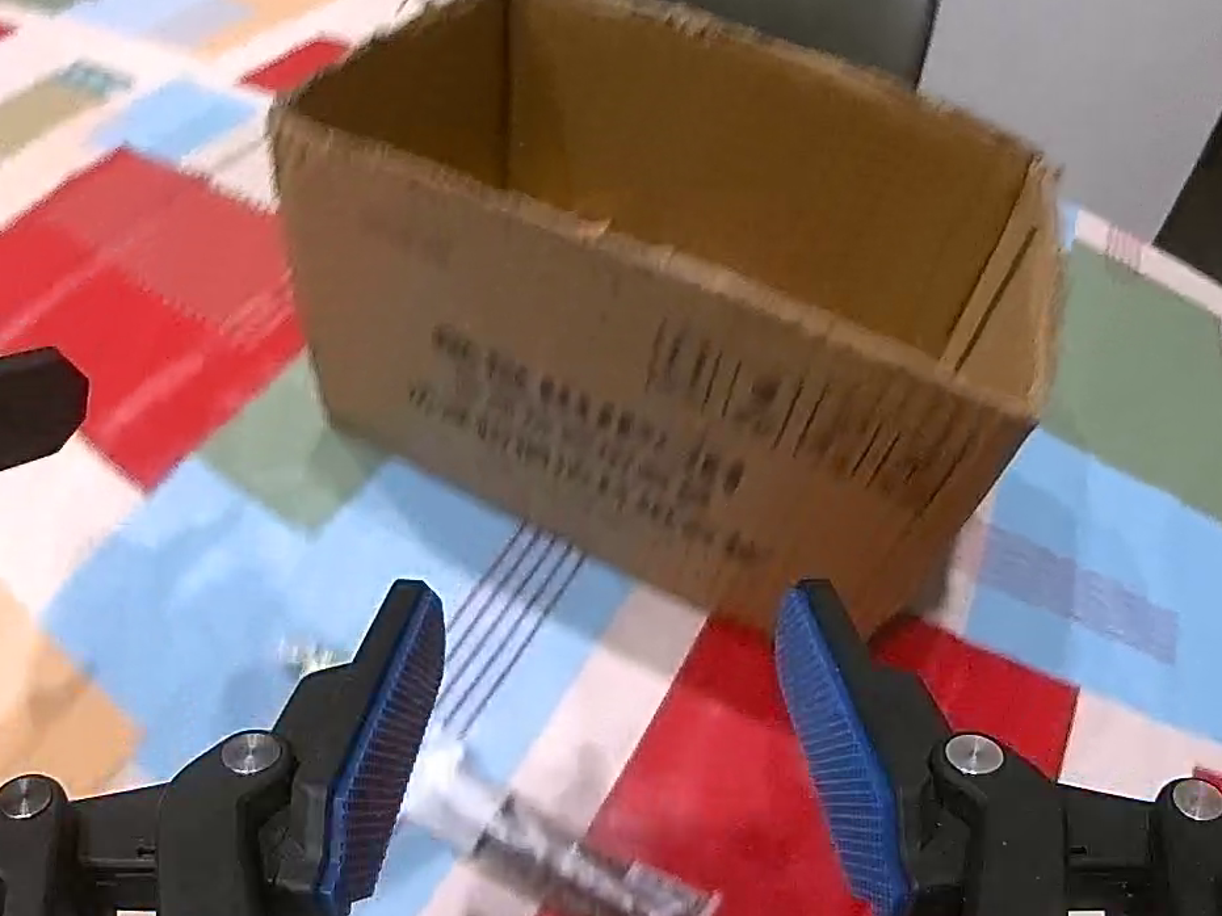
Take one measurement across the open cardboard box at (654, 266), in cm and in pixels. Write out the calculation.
True size ≈ 20.4 cm
Opposite edges: (530, 521), (767, 37)
Apparent size = √((767 - 530)² + (521 - 37)²) = 539 px
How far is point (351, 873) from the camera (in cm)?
6.8
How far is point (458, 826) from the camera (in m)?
0.218
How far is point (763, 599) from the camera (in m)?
0.265
